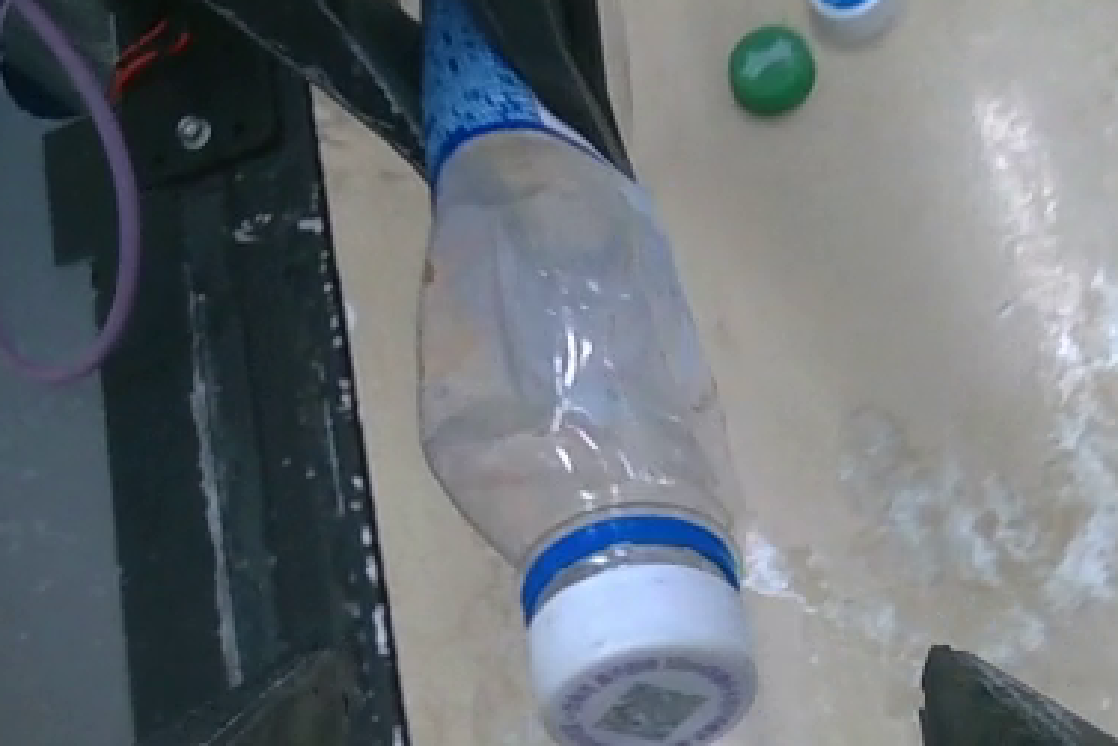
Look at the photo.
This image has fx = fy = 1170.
**How wide do my fingers need to spread to hold the green cap located at 771,66? No need to be exact.**
0.03 m

**Which is further off, the green cap located at 771,66 or the bottle located at 566,387?
(a) the green cap (b) the bottle**
a

